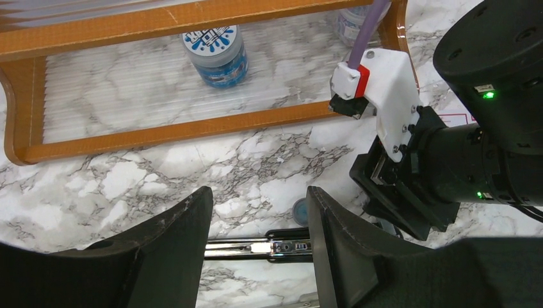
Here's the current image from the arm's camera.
Along the gripper's axis, how far is the blue-capped bottle near [214, 45] ahead of the jaws?
[A] 10.6 cm
[B] 19.7 cm
Answer: B
Still short of the wooden rack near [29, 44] after the jaws advance 9 cm straight ahead?
[A] Yes
[B] No
Answer: A
Which way should I jog the tool to line it up with the blue-capped bottle near [214, 45], left or right?
[A] right
[B] left
Answer: B
sideways move needed to align with the wooden rack?
[A] 18.2 cm right
[B] 18.2 cm left
Answer: B
